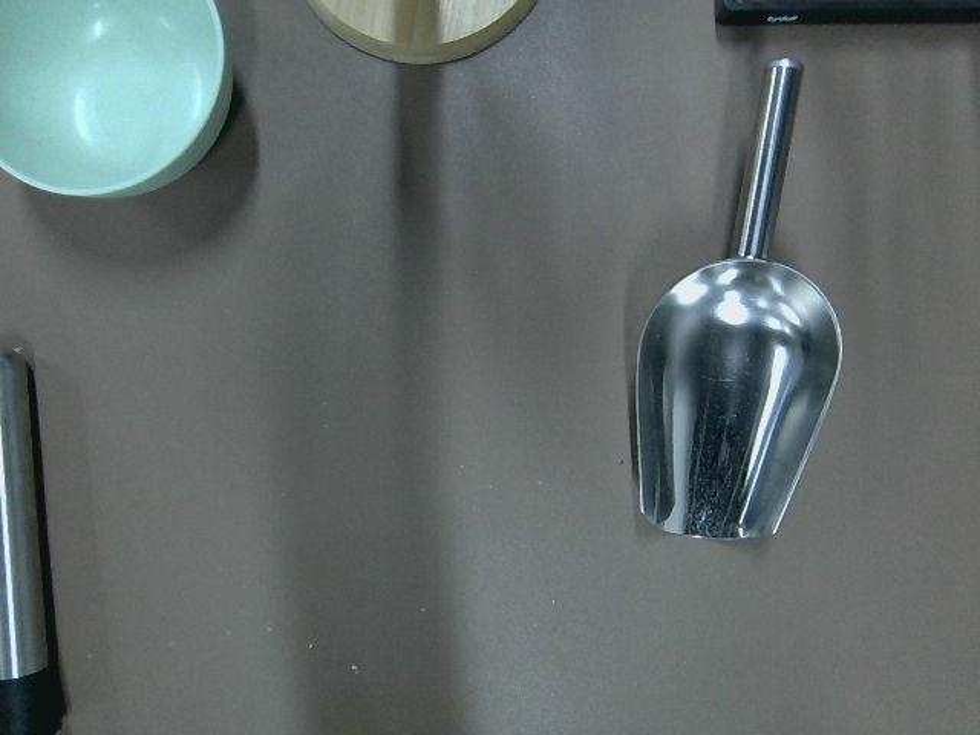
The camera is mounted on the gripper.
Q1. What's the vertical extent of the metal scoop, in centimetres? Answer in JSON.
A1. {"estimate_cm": 5.4}

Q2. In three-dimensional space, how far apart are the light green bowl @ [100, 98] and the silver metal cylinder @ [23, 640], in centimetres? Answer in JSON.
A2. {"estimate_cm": 29.3}

